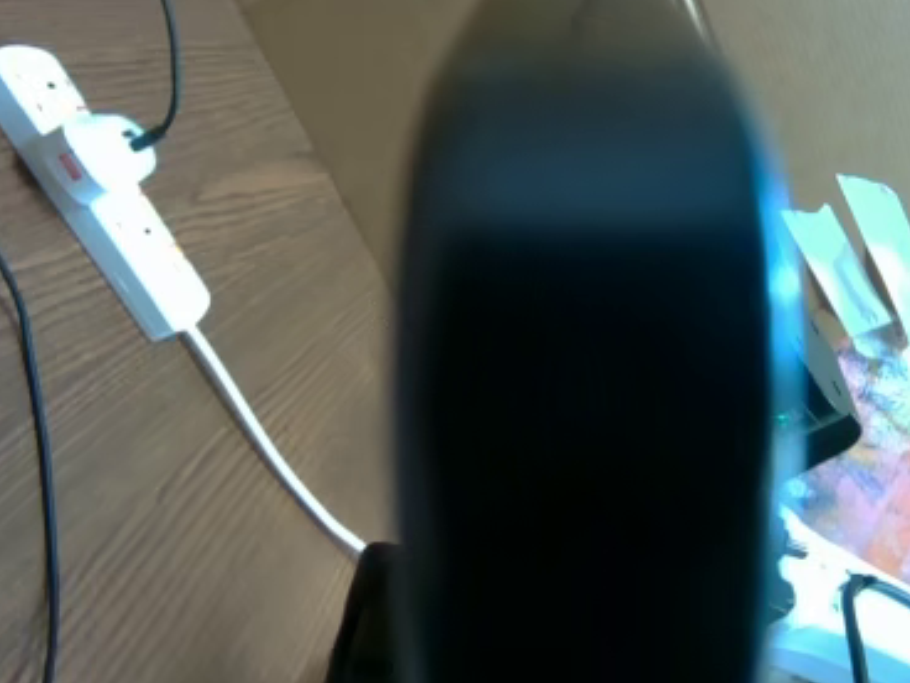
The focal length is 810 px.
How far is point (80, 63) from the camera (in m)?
0.604
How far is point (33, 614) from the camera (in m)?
0.428
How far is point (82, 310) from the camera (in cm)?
52.7
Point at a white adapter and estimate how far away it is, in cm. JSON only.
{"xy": [72, 144], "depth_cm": 50.1}
